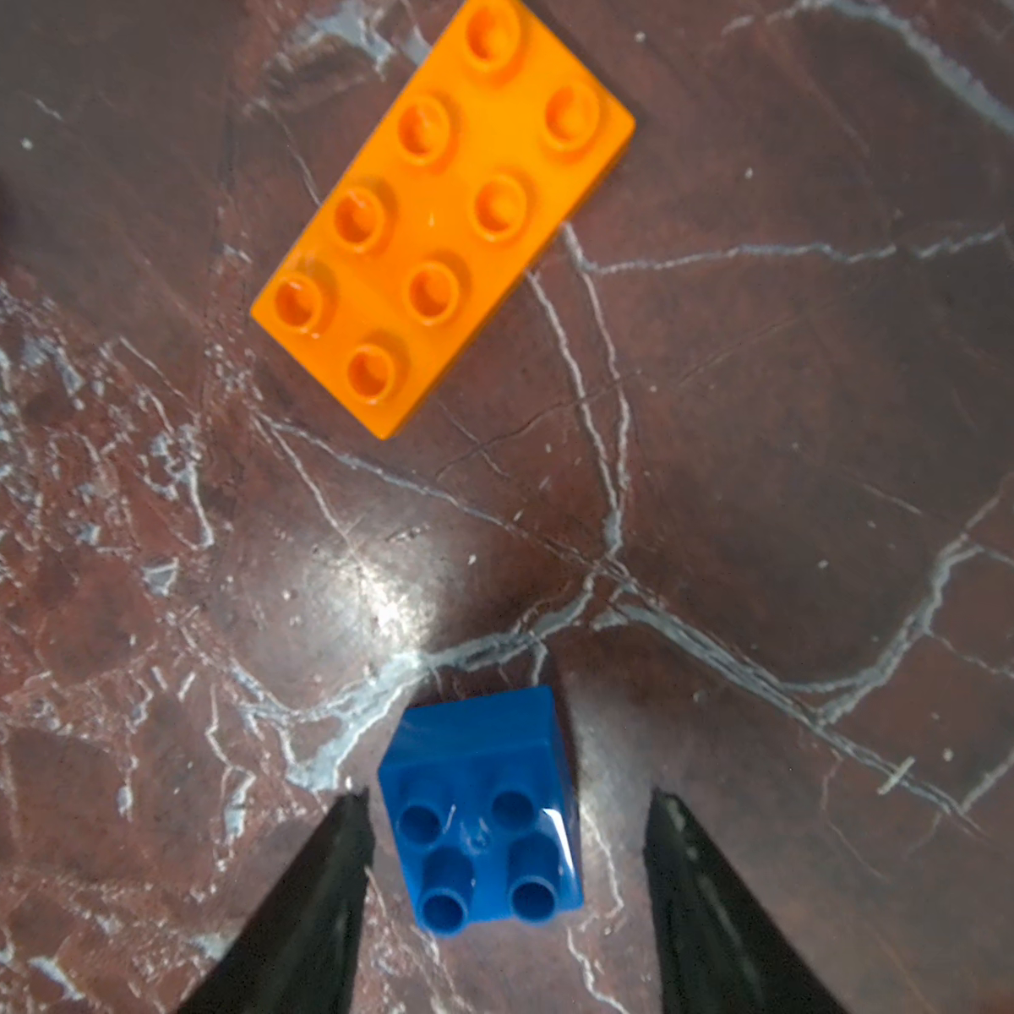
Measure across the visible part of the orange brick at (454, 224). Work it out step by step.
True size ≈ 3.3 cm
Opposite edges: (361, 149), (520, 277)
Size in the image = √((520 − 361)² + (277 − 149)²) = 204 px
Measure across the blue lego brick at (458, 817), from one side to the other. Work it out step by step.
True size ≈ 3.2 cm
Opposite edges: (393, 829), (574, 798)
Size in the image = √((574 − 393)² + (829 − 798)²) = 184 px
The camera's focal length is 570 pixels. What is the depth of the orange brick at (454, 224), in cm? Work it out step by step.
Distance = focal length × true size / size in the image = 570 × 3.3 / 204 = 9.2 cm
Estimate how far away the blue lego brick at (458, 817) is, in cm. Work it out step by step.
Distance = focal length × true size / size in the image = 570 × 3.2 / 184 = 9.9 cm
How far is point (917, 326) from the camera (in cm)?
9.9
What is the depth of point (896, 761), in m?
0.112
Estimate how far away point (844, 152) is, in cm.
9.5
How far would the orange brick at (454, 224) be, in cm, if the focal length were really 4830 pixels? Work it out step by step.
Distance = focal length × true size / size in the image = 4830 × 3.3 / 204 = 78.1 cm
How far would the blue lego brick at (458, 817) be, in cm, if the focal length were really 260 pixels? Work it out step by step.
Distance = focal length × true size / size in the image = 260 × 3.2 / 184 = 4.5 cm
